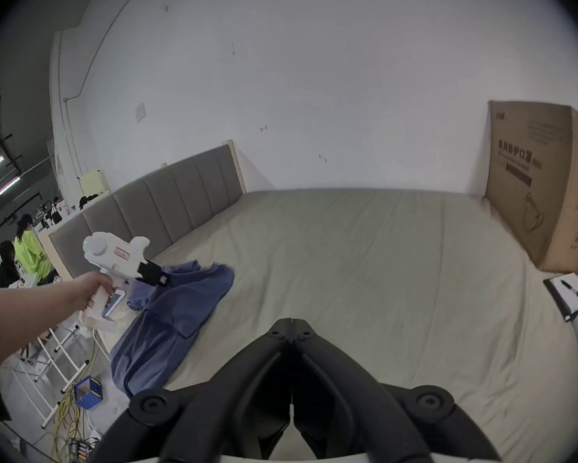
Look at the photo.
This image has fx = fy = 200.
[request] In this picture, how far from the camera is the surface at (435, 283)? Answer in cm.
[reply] 39.0 cm
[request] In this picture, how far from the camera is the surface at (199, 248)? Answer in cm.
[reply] 77.9 cm
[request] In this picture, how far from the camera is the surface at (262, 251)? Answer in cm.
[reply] 66.2 cm
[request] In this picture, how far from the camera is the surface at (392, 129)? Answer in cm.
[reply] 81.8 cm
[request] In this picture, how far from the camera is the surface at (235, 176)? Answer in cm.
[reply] 127.3 cm
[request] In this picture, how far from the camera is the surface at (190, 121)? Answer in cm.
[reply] 126.9 cm
